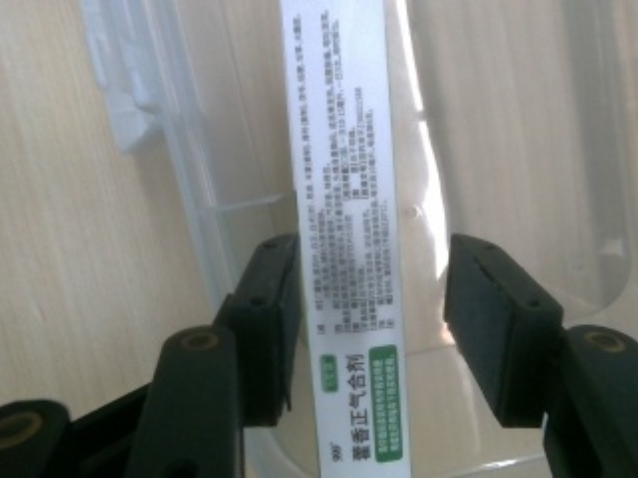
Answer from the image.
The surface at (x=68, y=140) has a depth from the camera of 21.1 centimetres.
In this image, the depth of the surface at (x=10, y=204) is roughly 21.6 centimetres.
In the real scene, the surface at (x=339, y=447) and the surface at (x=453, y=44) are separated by 18.2 centimetres, point to point.
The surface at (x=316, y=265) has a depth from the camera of 12.2 centimetres.
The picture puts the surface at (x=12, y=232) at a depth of 21.8 centimetres.
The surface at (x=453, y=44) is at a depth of 20.4 centimetres.
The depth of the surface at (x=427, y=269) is 22.1 centimetres.
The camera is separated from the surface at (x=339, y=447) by 12.9 centimetres.
